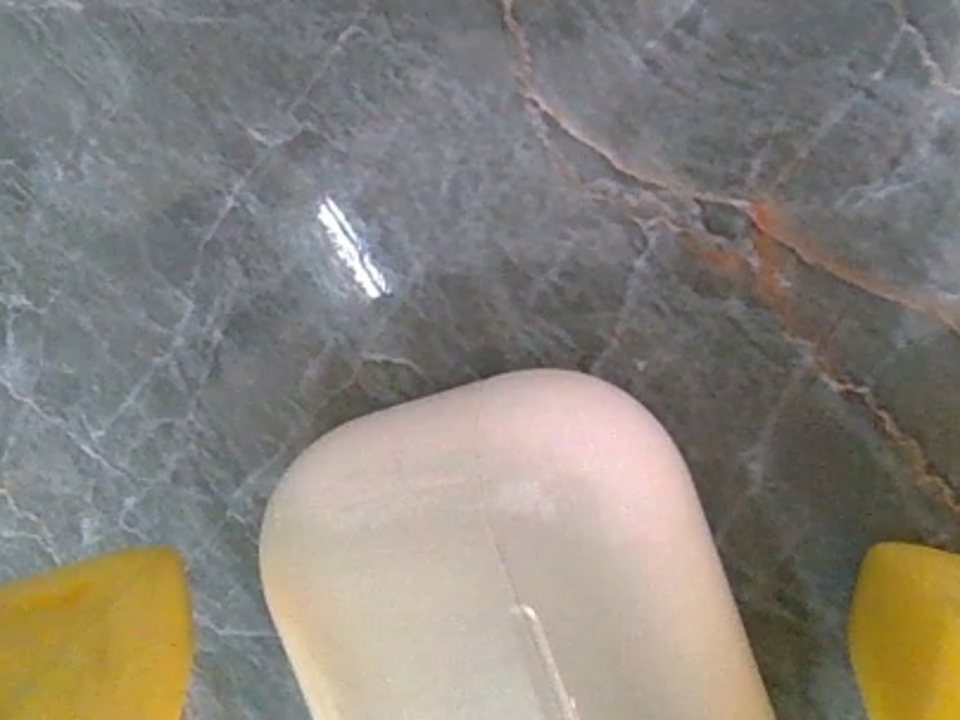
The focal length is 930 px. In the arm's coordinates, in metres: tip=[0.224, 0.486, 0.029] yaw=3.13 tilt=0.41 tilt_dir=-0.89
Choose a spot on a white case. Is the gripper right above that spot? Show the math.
White case: at (512, 633)
Going straight down, the gripper lands at: (524, 591)
Error right in the picture ~ 0.001 m
Error up in the picture ~ 0.001 m
Picture right, in the arm's axes = (cos(yaw), sin(yaw)) = (cos(3.13), sin(3.13)) = (-1.000, 0.012)
Picture up, in the arm's axes = (-sin(yaw), cos(yaw)) = (-0.012, -1.000)
Move = error right * picture right + error up * picture up = 0.001 * (-1.000, 0.012) + 0.001 * (-0.012, -1.000) = (-0.001, -0.001) m
Target = tip + move = (0.224, 0.486) + (-0.001, -0.001) = (0.223, 0.485) m
Distance to move = sqrt((-0.001)**2 + (-0.001)**2) = 0.001 m
Lined up (within 0.02 m)? 0.001 < 0.02, so yes
